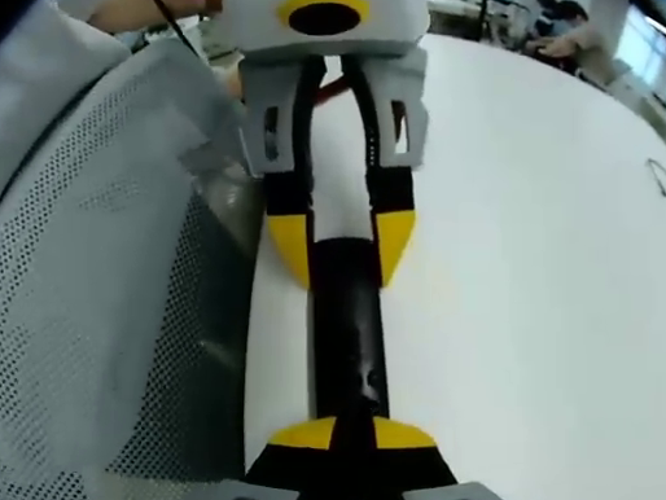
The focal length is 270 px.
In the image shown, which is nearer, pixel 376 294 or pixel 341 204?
pixel 376 294

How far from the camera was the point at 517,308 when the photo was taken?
148mm

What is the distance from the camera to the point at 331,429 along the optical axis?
3.38 inches

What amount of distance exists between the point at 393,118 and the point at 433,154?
126mm

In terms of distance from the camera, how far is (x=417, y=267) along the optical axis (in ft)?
0.561

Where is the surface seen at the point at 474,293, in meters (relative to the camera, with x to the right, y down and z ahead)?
(0.091, 0.026, 0.157)

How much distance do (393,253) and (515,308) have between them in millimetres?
93

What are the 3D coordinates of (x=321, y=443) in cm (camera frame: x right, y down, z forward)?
(-0.5, 6.4, 7.5)

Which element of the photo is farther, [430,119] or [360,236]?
[430,119]

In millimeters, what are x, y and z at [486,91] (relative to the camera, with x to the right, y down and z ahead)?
(214, -240, 304)

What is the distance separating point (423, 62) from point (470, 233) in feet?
0.405

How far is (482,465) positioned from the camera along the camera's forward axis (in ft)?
0.332

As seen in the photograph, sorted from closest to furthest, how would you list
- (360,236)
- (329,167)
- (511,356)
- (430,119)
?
(511,356) < (360,236) < (329,167) < (430,119)

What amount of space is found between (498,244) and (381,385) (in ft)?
0.428

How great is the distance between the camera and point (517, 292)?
0.154 metres

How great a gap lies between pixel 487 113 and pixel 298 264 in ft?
0.971

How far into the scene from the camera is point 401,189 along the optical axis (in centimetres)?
13.4

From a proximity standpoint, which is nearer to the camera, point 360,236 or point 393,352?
point 393,352

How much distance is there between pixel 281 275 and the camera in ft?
0.577

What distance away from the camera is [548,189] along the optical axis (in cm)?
19.9

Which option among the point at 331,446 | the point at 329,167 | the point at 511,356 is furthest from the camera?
the point at 329,167

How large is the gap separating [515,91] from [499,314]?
39.0 centimetres

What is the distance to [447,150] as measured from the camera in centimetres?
22.9
